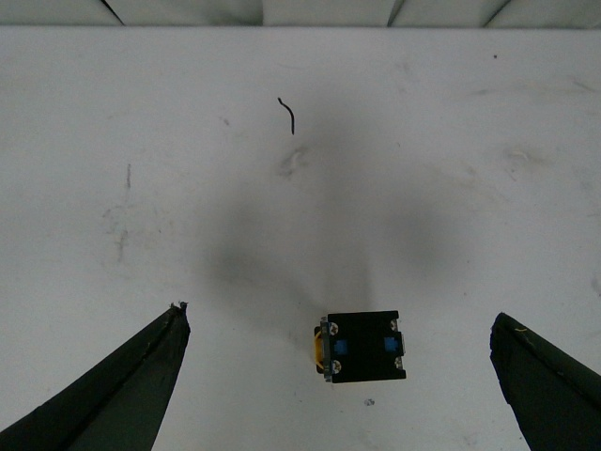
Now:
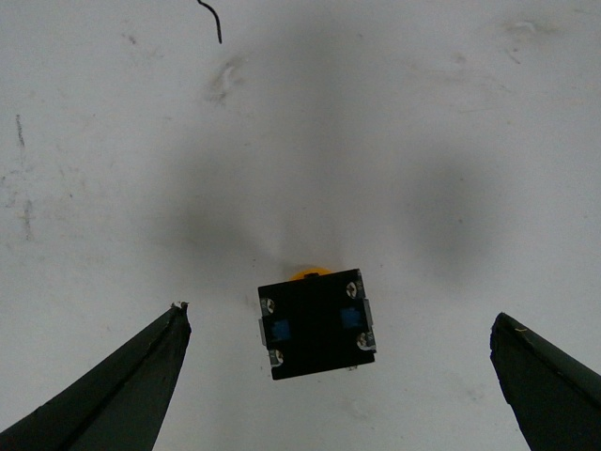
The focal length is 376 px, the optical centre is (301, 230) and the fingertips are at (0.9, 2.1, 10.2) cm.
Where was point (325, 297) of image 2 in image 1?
[374, 327]
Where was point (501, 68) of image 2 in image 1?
[502, 182]
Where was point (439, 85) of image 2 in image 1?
[455, 188]
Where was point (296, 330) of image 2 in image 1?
[351, 348]
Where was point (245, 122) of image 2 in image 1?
[304, 195]
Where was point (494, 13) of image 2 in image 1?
[498, 142]
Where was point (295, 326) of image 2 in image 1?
[351, 345]
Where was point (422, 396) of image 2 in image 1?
[425, 435]
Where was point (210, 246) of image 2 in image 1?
[265, 287]
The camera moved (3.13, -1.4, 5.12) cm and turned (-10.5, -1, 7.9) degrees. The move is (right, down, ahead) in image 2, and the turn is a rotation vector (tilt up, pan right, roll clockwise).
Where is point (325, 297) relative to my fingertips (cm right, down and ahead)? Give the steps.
In image 1: (374, 327)
Lens distortion: small
With the camera's turn undone = (374, 327) rotated by (10.5, 1, -7.9) degrees = (386, 245)
Parallax in x = 386 − 325 = 61 px
Pixels from centre = 386 − 301 = 85 px
Depth = (focal length × move right − pixels from centre × move ahead) ÷ parallax = (376 × 3.13 − 85 × 5.12) ÷ 61 = (1176.88 − 435.2) ÷ 61 = 741.68 ÷ 61 = 12.2 cm
Right of the camera = (x − centre x) × depth ÷ focal length = (325 − 301) × 12.2 ÷ 376 = 0.8 cm
Down from the camera = (y − centre y) × depth ÷ focal length = (297 − 230) × 12.2 ÷ 376 = 2.2 cm
Offset = (right, down, depth) − fingertips = (0.8, 2.2, 12.2) − (0.9, 2.1, 10.2) = (-0.1, 0.1, 2.0) cm
Is that point where the fingertips would close? no
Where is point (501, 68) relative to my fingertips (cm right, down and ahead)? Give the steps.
In image 1: (502, 182)
Lens distortion: small, but there's too little parallax to triangulate reliably
Depth ≈ 20.5 cm
Right of the camera ≈ 11.1 cm
Down from the camera ≈ -9.0 cm
Offset = (right, down, depth) − fingertips = (11.1, -9.0, 20.5) − (0.9, 2.1, 10.2) = (10.2, -11.1, 10.3) cm
Is that point where the fingertips would close? no
